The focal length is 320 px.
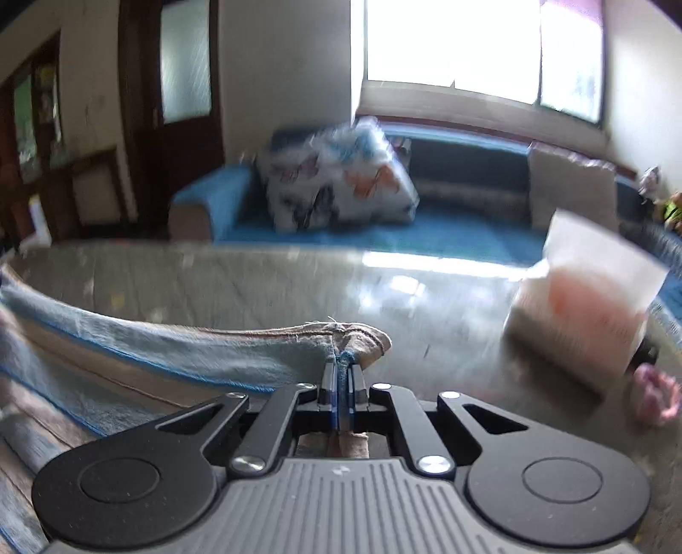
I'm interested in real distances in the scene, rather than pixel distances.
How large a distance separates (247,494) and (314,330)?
126 millimetres

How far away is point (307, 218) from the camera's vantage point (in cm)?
122.1

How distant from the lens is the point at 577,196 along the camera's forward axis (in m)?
1.238

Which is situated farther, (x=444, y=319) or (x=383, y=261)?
(x=383, y=261)

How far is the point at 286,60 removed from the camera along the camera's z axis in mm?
1369

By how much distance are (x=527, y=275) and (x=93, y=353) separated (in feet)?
1.250

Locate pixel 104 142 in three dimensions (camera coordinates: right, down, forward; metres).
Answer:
(-1.792, -1.154, 1.690)

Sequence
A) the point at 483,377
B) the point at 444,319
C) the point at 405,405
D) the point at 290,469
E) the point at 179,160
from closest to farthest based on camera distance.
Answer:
1. the point at 290,469
2. the point at 405,405
3. the point at 483,377
4. the point at 444,319
5. the point at 179,160

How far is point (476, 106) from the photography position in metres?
1.821

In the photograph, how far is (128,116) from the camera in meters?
1.624

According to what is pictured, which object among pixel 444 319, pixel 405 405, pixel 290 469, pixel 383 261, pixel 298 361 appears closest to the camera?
pixel 290 469

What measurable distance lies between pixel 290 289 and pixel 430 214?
1.244 meters

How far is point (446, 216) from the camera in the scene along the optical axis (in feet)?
4.563

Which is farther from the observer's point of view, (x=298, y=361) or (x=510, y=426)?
(x=298, y=361)

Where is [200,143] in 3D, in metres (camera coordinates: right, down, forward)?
(-0.952, -1.027, 1.824)

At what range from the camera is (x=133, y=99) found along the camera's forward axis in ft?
5.257

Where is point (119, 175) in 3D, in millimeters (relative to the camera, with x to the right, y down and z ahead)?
(-1667, -898, 1826)

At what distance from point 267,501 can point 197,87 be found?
2.495 metres

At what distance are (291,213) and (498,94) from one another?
1.951 metres

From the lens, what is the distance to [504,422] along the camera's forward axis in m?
0.070

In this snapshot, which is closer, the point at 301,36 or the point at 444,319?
the point at 444,319

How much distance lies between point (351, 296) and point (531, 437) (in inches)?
9.59

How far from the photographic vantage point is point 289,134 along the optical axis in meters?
1.532
